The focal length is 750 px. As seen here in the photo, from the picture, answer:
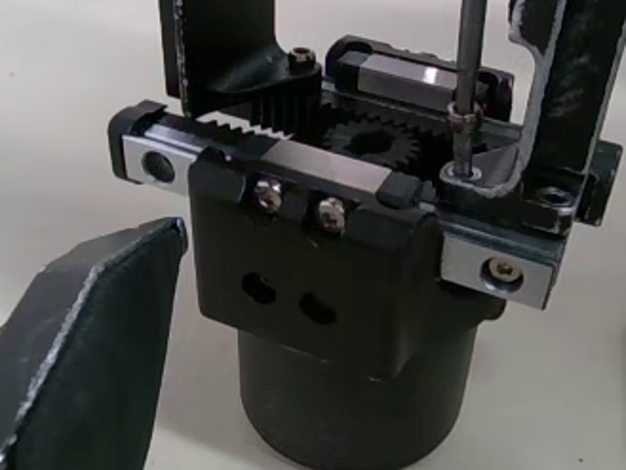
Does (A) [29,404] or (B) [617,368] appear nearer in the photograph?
(A) [29,404]

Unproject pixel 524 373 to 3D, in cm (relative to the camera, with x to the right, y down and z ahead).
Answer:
(4.7, 3.1, 16.6)

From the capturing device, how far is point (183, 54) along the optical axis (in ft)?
0.392

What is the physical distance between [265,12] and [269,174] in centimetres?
4.0

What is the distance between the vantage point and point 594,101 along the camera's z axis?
0.095m

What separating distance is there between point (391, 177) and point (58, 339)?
0.054 m

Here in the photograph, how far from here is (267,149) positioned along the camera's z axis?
4.54 inches

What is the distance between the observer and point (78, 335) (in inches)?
2.78

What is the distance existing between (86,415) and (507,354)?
0.389ft

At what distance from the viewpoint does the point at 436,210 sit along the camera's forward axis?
0.107 metres

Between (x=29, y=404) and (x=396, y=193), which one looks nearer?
(x=29, y=404)

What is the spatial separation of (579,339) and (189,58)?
0.111 meters

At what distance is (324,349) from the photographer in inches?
4.54

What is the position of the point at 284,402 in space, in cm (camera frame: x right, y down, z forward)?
(-0.5, 3.0, 13.8)

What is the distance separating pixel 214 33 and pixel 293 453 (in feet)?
0.256

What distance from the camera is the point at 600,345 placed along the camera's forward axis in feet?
0.565

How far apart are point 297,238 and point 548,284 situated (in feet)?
0.115

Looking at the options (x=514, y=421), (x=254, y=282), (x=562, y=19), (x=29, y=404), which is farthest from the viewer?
(x=514, y=421)

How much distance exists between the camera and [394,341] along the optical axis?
109 millimetres

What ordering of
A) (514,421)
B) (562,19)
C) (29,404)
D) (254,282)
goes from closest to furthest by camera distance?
1. (29,404)
2. (562,19)
3. (254,282)
4. (514,421)

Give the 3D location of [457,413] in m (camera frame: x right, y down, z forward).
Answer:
(0.030, 0.036, 0.153)

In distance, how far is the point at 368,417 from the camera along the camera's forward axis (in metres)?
0.135

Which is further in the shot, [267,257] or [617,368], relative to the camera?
[617,368]
